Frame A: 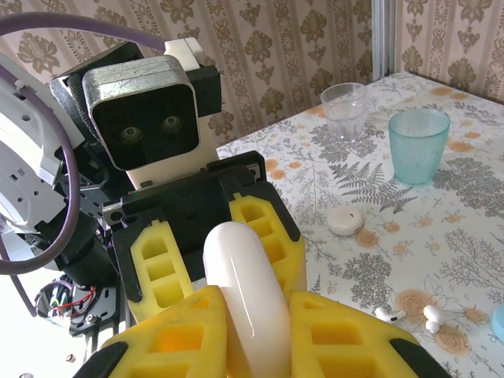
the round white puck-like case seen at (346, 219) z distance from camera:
42.9 centimetres
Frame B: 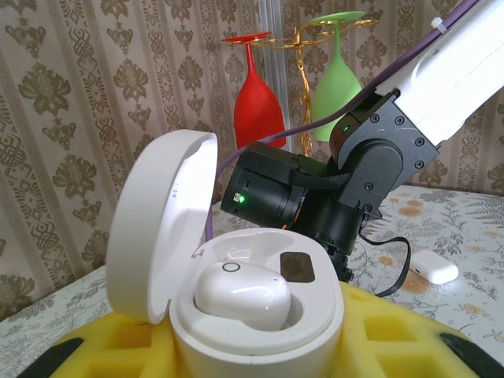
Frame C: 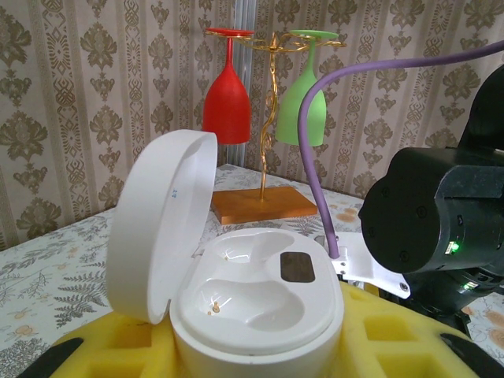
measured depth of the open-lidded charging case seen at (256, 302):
6.8 centimetres
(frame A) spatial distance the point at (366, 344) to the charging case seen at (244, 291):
3.6 centimetres
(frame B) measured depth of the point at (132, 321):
6.8 centimetres
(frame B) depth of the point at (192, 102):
66.5 centimetres
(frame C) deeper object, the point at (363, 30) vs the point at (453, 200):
the point at (363, 30)
